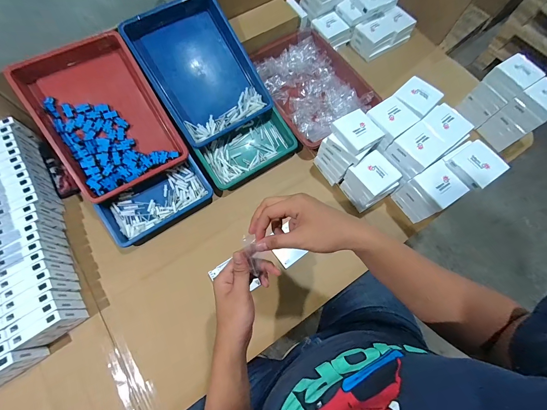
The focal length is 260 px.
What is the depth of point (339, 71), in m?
0.713
